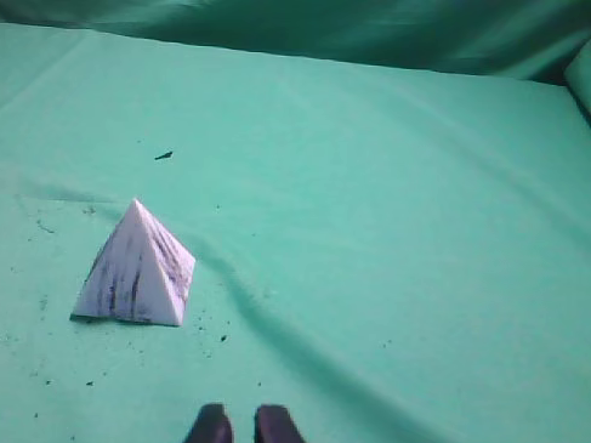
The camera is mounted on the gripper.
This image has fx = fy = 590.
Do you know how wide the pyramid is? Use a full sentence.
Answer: To fit around the pyramid, the fingers should spread 56 millimeters.
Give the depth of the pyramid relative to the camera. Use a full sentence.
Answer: The pyramid lies at roughly 316 millimeters from the camera.
